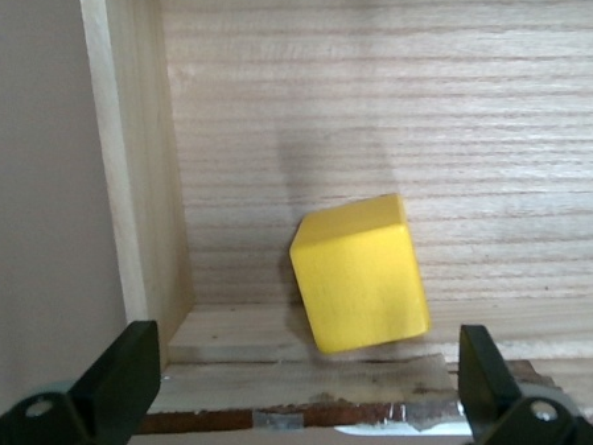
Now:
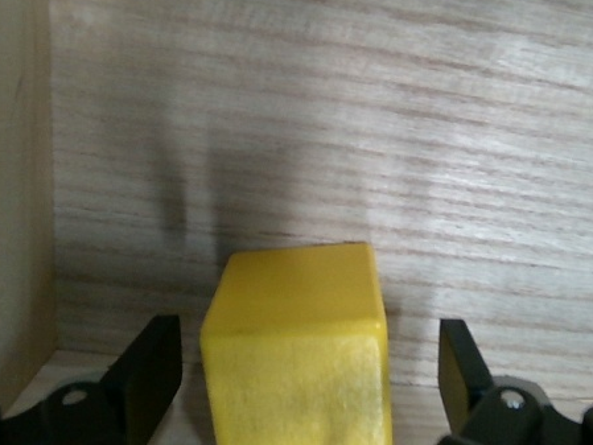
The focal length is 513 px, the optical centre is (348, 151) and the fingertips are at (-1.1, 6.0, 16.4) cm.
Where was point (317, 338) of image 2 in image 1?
[364, 240]
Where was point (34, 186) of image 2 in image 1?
[171, 186]
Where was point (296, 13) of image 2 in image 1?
[321, 44]
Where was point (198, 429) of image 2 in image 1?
[298, 335]
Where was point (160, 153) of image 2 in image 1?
[247, 153]
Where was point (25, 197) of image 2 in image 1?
[168, 192]
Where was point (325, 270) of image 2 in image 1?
[368, 209]
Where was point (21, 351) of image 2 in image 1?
[176, 298]
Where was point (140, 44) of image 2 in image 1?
[225, 82]
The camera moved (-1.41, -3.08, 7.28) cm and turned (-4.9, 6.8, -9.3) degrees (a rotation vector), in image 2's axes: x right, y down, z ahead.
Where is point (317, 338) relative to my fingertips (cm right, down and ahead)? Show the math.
Same point in image 1: (364, 240)
Lens distortion: small
Without the rotation = (364, 240) rotated by (4.9, -6.8, 9.3) degrees = (292, 192)
Disparity in y = 192 - 338 = -146 px
Pixels from centre = 192 - 151 = 41 px
Depth = (focal length * move down - pixels from centre * move ahead) / disparity = (513 * (-3.08) - 41 * 7.28) / (-146) = (-1580.04 - 298.48) / (-146) = -1878.52 / (-146) = 12.9 cm
Right of the camera = (x - centre x) * depth / focal length = (317 - 348) * 12.9 / 513 = -0.8 cm
Down from the camera = (y - centre y) * depth / focal length = (338 - 151) * 12.9 / 513 = 4.7 cm
Offset = (right, down, depth) - fingertips = (-0.8, 4.7, 12.9) - (-1.1, 6.0, 16.4) = (0.3, -1.3, -3.5) cm
Would the fingertips close on that exact spot? maybe
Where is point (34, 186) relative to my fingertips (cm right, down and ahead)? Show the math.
Same point in image 1: (171, 186)
Lens distortion: small
Without the rotation = (171, 186) rotated by (4.9, -6.8, 9.3) degrees = (100, 107)
Disparity in y = 107 - 186 = -79 px
Pixels from centre = 107 - 151 = -44 px
Depth = (focal length * move down - pixels from centre * move ahead) / disparity = (513 * (-3.08) - (-44) * 7.28) / (-79) = (-1580.04 - (-320.32)) / (-79) = -1259.72 / (-79) = 15.9 cm
Right of the camera = (x - centre x) * depth / focal length = (34 - 348) * 15.9 / 513 = -9.7 cm
Down from the camera = (y - centre y) * depth / focal length = (186 - 151) * 15.9 / 513 = 1.1 cm
Offset = (right, down, depth) - fingertips = (-9.7, 1.1, 15.9) - (-1.1, 6.0, 16.4) = (-8.6, -4.9, -0.5) cm
Would the fingertips close on that exact spot? no
